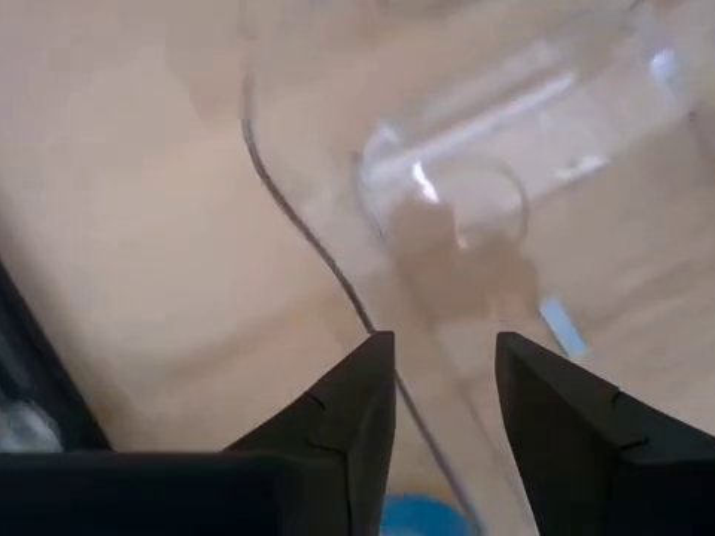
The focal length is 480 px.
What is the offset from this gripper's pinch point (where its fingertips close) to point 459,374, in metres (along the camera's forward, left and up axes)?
(0.113, -0.026, -0.029)

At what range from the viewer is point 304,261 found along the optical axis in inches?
8.80

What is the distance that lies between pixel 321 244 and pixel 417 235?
0.144ft

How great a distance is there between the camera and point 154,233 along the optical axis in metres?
0.23

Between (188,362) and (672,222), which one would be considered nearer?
(672,222)

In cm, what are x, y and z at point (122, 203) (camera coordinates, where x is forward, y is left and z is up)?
(23.0, 10.5, 2.9)

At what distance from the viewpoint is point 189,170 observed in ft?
0.74

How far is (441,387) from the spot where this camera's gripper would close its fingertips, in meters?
0.12

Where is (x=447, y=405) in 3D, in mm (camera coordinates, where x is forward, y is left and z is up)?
(223, -43, -65)

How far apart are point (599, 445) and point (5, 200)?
0.869 ft

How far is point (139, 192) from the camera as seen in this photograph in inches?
9.00

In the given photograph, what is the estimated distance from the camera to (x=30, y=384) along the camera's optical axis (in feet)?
0.74

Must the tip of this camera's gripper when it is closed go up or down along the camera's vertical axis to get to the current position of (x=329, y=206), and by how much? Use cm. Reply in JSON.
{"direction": "up", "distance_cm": 4.8}

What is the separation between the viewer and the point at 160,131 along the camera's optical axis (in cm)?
22.5

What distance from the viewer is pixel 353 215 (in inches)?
8.62

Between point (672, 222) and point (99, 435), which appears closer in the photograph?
point (672, 222)

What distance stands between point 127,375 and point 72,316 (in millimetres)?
37

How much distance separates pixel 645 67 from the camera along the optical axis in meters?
0.20

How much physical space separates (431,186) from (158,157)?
12.3cm

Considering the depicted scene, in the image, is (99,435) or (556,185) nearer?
(556,185)

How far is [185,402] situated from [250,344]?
0.142 feet

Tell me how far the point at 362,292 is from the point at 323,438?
16.2 centimetres

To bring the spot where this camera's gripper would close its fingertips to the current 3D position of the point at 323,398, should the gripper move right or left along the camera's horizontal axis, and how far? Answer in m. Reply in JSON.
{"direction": "left", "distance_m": 0.026}

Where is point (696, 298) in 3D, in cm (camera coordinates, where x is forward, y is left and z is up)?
(20.6, -15.6, -1.4)

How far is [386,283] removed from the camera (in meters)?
0.22
